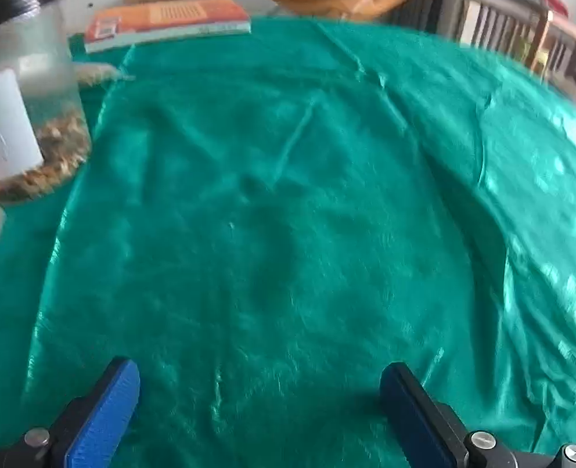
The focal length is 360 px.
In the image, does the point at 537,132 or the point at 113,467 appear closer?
the point at 113,467

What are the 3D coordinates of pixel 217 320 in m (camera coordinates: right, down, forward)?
(-0.025, 0.031, 0.122)

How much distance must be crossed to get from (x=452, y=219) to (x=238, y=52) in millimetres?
259

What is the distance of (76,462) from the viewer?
5.5cm

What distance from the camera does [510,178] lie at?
213 mm

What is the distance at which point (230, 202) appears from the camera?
165 mm

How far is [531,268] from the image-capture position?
0.16 meters

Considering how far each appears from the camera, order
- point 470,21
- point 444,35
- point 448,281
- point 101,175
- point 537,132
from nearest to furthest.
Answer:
point 448,281
point 101,175
point 537,132
point 470,21
point 444,35

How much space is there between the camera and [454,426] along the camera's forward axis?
0.07m

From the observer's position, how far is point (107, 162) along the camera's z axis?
0.18m

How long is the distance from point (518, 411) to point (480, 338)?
0.113 feet

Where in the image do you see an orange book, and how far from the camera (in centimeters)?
(169, 22), 34.5 centimeters

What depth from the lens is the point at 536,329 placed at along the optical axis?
0.13 metres

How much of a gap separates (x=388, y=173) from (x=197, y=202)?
0.344 feet

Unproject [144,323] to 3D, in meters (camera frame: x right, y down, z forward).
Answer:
(-0.051, 0.031, 0.118)

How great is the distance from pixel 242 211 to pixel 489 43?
2323mm

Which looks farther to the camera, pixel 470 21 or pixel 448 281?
pixel 470 21

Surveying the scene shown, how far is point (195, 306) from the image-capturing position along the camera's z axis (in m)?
0.12
